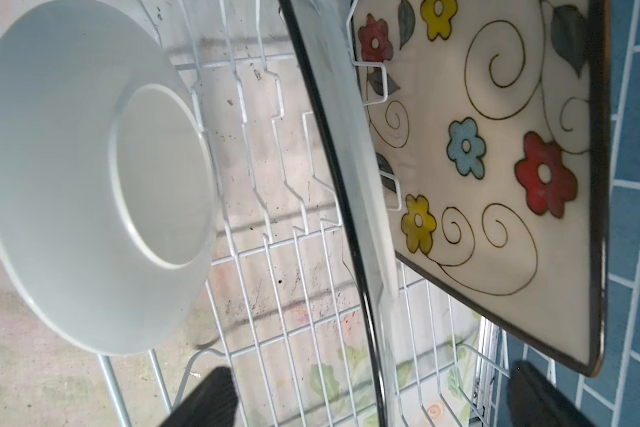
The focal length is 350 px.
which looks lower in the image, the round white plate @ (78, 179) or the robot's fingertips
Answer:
The robot's fingertips.
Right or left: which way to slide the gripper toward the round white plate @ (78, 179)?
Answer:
Left.
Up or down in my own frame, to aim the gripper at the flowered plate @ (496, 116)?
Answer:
Up.
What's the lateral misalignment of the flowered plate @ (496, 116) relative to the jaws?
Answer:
7.3 centimeters right.
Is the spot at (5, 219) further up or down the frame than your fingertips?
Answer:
Up.
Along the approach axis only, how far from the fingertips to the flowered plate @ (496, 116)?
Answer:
12.2 centimeters.
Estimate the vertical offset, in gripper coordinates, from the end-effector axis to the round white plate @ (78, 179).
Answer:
2.3 centimeters up.
